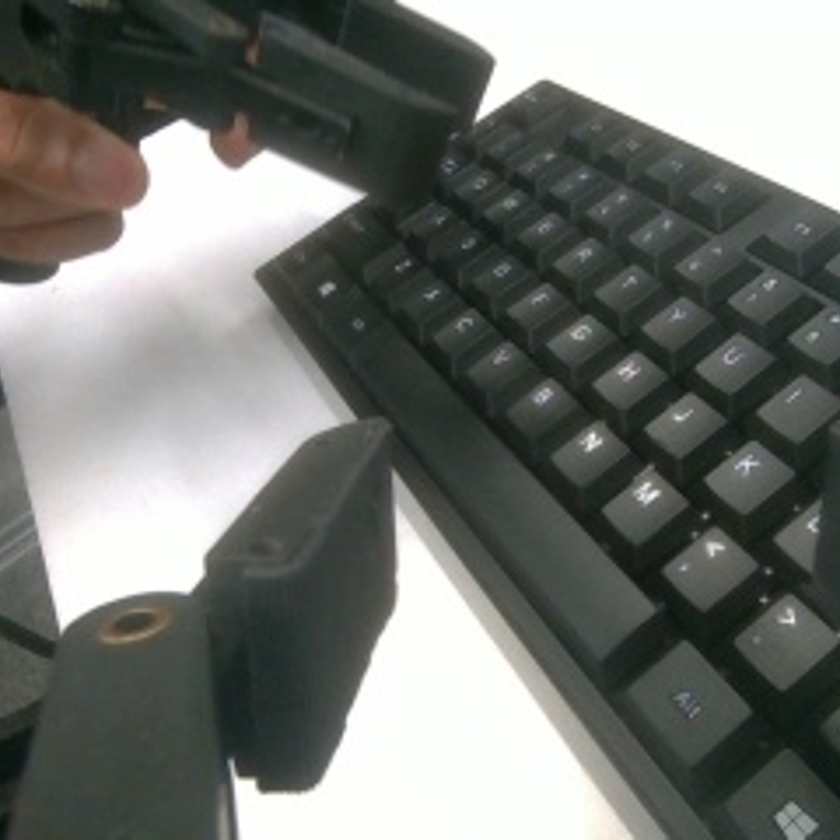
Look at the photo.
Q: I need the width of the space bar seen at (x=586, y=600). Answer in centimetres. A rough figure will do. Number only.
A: 2
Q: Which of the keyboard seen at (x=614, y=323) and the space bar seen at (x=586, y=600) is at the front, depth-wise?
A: space bar
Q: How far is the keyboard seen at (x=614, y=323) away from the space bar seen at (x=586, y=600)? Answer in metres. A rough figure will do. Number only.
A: 0.07
